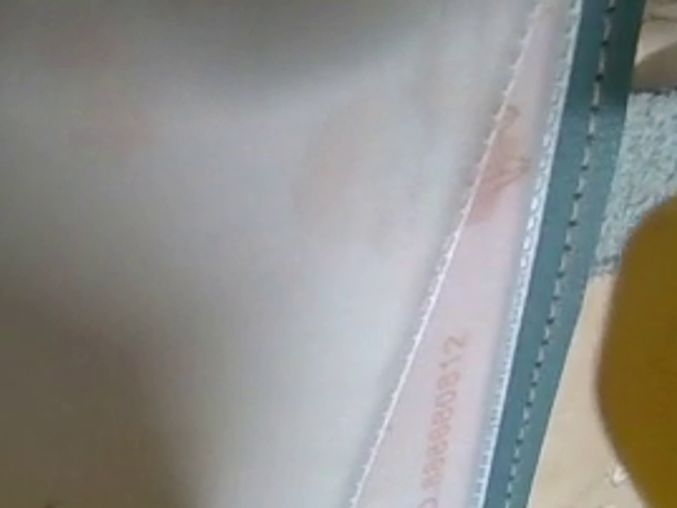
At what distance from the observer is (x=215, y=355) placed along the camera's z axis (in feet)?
0.25

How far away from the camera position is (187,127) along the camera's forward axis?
0.211 feet

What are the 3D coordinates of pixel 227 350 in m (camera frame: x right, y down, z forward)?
(-0.009, 0.008, 0.077)

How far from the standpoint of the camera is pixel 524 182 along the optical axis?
0.301 feet

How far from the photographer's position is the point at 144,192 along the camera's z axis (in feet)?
0.21

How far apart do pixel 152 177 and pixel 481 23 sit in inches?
1.17

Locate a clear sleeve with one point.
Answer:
(149, 242)

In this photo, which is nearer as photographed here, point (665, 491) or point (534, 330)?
point (665, 491)

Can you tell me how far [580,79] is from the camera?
3.59 inches

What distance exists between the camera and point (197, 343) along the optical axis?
0.07 m

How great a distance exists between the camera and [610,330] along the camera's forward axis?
0.06 m

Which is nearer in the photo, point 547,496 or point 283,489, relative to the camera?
point 283,489

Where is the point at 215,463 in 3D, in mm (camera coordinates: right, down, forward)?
(-10, 18, 83)

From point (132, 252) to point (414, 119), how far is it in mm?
25

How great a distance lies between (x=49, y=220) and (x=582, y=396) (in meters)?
0.09

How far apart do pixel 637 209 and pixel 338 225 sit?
0.05 meters

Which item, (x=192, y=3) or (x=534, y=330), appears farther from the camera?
(x=534, y=330)

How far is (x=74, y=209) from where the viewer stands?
0.06 meters
